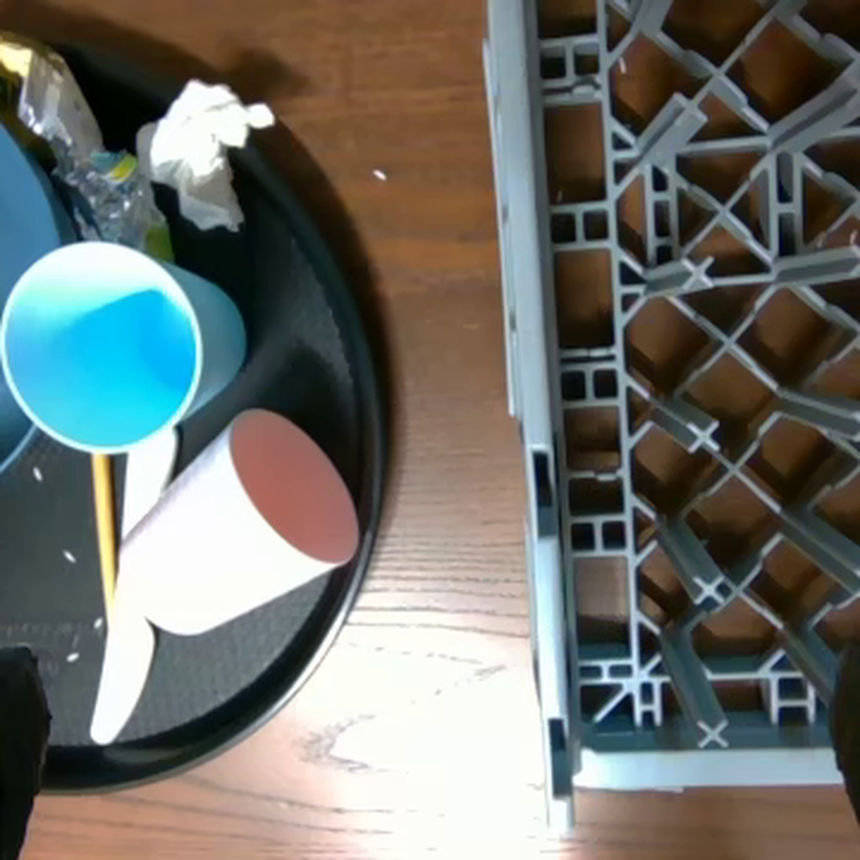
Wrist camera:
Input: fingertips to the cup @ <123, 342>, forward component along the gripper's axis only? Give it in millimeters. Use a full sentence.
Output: The remaining forward travel before the fingers are even with the cup @ <123, 342> is 255 mm.
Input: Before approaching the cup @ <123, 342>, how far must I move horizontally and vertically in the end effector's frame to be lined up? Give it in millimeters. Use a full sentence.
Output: Aligning the claw with the cup @ <123, 342> in gripper coordinates takes 141 mm left and 38 mm down.
